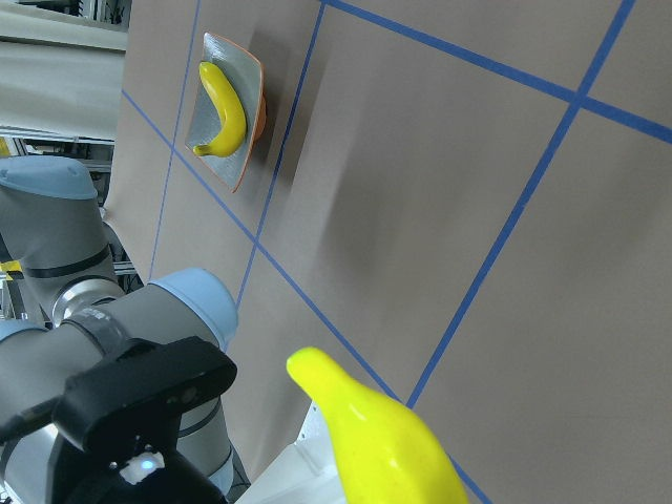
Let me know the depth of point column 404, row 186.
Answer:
That's 583 millimetres.
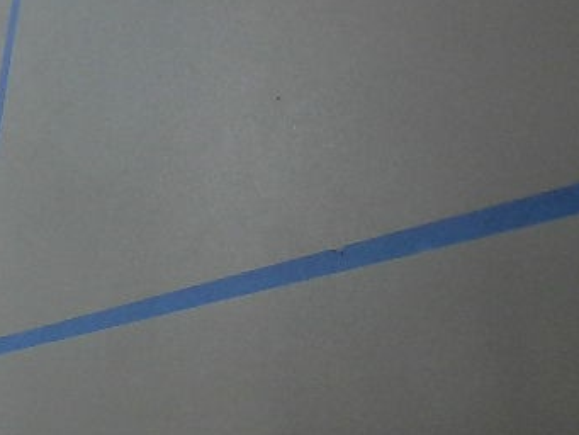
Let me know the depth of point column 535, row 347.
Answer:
That's 243 millimetres.
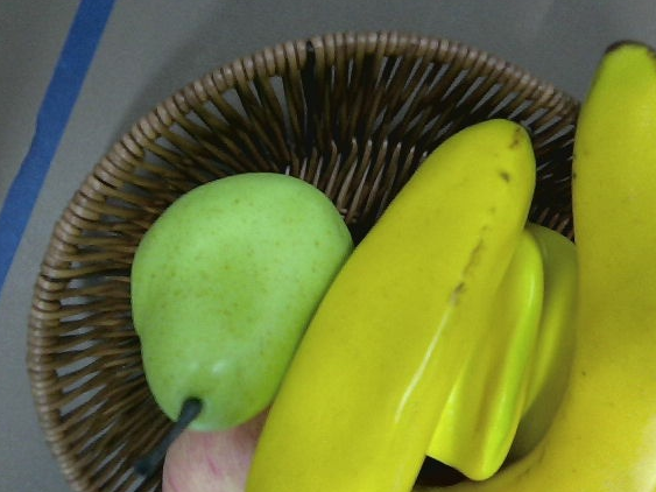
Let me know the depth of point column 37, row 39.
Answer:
That's 181 millimetres.
